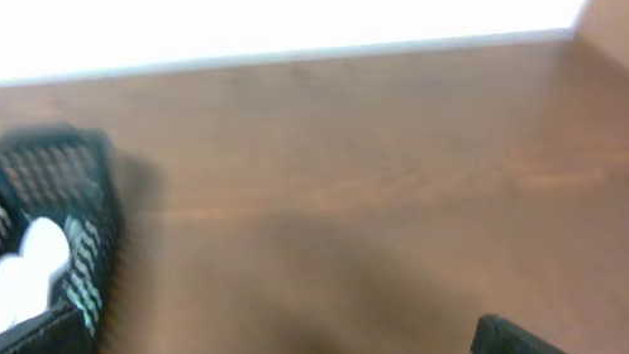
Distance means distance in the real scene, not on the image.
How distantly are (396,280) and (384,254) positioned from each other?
26mm

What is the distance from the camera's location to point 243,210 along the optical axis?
0.40 metres

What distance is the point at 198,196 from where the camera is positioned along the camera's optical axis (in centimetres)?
40.6

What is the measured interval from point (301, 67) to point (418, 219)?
31.2 cm

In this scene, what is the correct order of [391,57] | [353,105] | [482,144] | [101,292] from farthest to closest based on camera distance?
1. [391,57]
2. [353,105]
3. [482,144]
4. [101,292]

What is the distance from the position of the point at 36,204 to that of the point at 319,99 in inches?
13.68

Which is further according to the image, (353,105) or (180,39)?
(180,39)

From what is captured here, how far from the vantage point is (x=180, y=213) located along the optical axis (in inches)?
15.34

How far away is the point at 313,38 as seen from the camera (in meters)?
0.65

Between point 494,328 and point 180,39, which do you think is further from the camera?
point 180,39

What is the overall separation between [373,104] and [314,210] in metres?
0.20

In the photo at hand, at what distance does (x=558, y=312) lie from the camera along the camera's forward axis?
32.7cm

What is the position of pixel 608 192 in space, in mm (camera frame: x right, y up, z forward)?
(287, -16, 429)

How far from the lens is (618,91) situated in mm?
568

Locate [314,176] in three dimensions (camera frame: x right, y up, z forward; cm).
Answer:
(-0.1, 0.0, 43.4)

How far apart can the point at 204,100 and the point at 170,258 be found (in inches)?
10.11

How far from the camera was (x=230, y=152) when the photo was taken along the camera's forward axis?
0.46 meters

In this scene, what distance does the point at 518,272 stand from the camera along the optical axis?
0.35m

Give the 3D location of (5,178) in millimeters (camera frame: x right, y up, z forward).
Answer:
(-279, -1, 344)

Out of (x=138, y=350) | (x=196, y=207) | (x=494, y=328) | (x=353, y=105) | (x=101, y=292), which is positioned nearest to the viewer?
(x=494, y=328)

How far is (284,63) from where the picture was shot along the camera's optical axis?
61.4 cm

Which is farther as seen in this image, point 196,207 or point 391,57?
point 391,57

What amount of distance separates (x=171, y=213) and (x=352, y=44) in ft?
1.36
